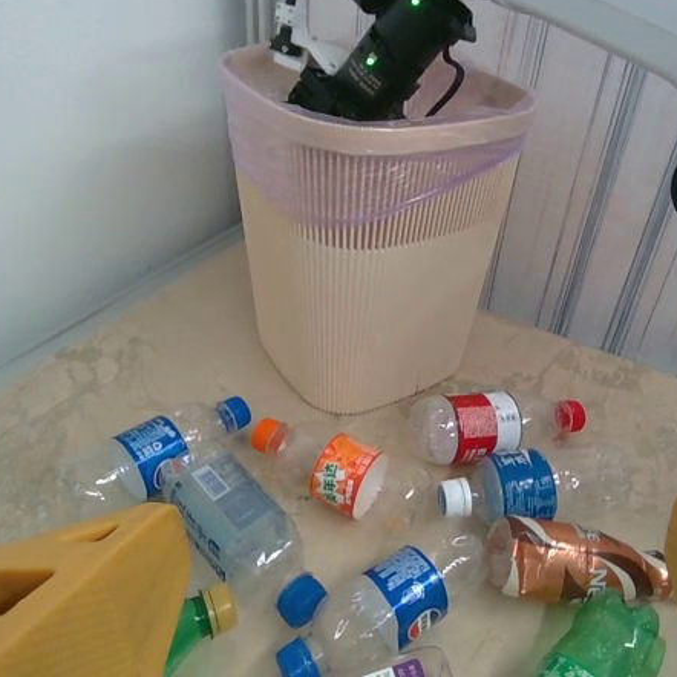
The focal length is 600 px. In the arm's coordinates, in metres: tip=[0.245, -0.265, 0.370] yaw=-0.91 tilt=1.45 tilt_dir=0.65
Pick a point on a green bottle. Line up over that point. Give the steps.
Green bottle: at (611, 639)
Spot straight below the gripper: below the picture
Gap right in the picture ≈ 0.153 m
Gap up in the picture ≈ 0.147 m
Picture right, in the arm's axes = (cos(yaw), sin(yaw)) = (cos(-0.91), sin(-0.91)) = (0.614, -0.790)
Picture up, in the arm's axes = (-sin(yaw), cos(yaw)) = (0.790, 0.614)
Move = gap right × picture right + gap up × picture up = 0.153 × (0.614, -0.790) + 0.147 × (0.790, 0.614) = (0.210, -0.031) m
Target = tip + move = (0.245, -0.265) + (0.210, -0.031) = (0.455, -0.296) m
Length of the move = √(0.210² + (-0.031)²) = 0.212 m
Lined up before moving (within 0.02 m)? 0.212 ≥ 0.02, so no
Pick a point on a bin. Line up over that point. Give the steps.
Bin: at (372, 218)
Spot straight below the gripper: below the picture
Gap right in the picture ≈ -0.026 m
Gap up in the picture ≈ 0.359 m
Picture right, in the arm's axes = (cos(yaw), sin(yaw)) = (cos(-0.91), sin(-0.91)) = (0.614, -0.790)
Picture up, in the arm's axes = (-sin(yaw), cos(yaw)) = (0.790, 0.614)
Move = gap right × picture right + gap up × picture up = -0.026 × (0.614, -0.790) + 0.359 × (0.790, 0.614) = (0.268, 0.241) m
Target = tip + move = (0.245, -0.265) + (0.268, 0.241) = (0.513, -0.024) m
Length of the move = √(0.268² + 0.241²) = 0.360 m
Lined up before moving (within 0.02 m)? 0.360 ≥ 0.02, so no
